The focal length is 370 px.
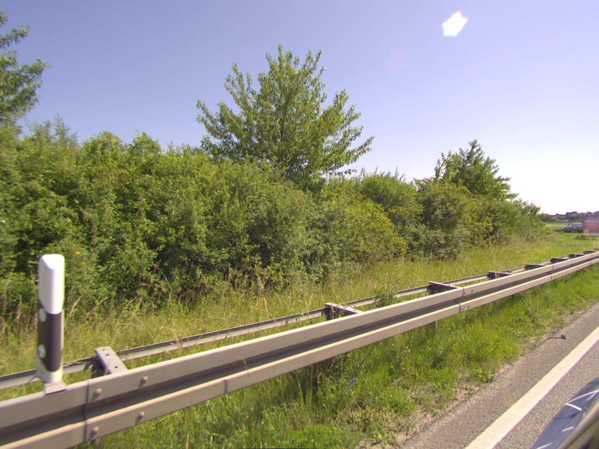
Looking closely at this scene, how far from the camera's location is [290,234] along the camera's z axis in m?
7.69

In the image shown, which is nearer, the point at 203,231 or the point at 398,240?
the point at 203,231

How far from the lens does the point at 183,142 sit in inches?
355

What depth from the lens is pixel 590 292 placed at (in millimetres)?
8136

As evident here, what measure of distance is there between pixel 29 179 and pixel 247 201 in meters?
3.21

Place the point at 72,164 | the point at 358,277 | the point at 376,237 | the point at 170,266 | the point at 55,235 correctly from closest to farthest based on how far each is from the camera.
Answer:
1. the point at 55,235
2. the point at 170,266
3. the point at 72,164
4. the point at 358,277
5. the point at 376,237

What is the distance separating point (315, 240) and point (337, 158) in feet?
10.2

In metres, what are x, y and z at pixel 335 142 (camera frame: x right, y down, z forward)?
(1.21, -2.70, 12.77)

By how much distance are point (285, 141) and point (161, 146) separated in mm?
3481

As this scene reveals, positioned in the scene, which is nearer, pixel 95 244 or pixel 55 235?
pixel 55 235

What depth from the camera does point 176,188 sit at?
22.4 ft

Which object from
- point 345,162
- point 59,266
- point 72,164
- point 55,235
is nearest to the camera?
point 59,266

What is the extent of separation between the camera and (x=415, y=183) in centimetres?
1514

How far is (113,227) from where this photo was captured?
590 centimetres

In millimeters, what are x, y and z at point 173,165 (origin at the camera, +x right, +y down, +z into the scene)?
(-2467, -1122, 7166)

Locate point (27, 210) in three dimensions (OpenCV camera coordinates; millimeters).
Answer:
(-3514, -168, 4617)

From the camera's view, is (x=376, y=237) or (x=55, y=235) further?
(x=376, y=237)

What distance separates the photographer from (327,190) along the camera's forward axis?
476 inches

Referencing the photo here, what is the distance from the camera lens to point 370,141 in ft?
38.2

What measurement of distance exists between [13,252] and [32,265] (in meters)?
0.41

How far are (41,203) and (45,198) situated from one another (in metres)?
0.10

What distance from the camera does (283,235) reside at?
7.51 meters

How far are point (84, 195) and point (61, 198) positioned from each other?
43cm
